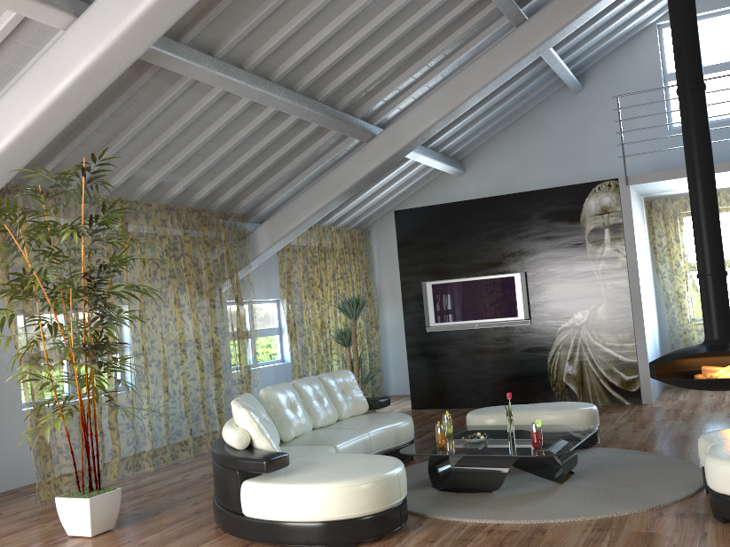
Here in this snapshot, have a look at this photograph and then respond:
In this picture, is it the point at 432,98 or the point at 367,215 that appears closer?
the point at 432,98

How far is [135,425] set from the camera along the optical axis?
32.7 ft

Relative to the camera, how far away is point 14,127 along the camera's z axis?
4974mm

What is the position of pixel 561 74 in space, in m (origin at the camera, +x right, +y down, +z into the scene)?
(2.47, -2.52, 9.95)

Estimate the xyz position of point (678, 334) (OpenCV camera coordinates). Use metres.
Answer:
(5.88, 1.14, 14.83)

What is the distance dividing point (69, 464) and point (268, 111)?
5.43 m

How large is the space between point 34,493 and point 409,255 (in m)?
5.34

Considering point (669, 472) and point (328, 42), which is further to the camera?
point (328, 42)

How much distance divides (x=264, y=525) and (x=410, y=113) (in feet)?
17.2

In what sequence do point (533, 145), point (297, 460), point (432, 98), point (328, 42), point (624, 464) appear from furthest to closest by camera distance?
point (533, 145) > point (432, 98) > point (328, 42) > point (624, 464) > point (297, 460)

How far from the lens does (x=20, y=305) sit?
990 cm

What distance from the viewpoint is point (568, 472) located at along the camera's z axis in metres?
5.48

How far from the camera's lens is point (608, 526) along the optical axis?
4.41m

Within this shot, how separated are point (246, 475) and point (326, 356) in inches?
477

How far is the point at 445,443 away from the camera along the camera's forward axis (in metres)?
5.52

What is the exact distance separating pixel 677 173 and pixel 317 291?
41.4ft

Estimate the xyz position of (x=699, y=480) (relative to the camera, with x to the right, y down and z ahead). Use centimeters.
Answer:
(220, 136, 521)

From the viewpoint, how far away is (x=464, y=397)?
9.90 m

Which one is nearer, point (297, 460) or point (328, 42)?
point (297, 460)

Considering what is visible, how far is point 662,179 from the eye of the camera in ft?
29.3

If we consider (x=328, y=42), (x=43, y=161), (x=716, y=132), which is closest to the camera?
(x=43, y=161)

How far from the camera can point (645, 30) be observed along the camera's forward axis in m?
10.6

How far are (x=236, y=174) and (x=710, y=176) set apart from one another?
4.67 m
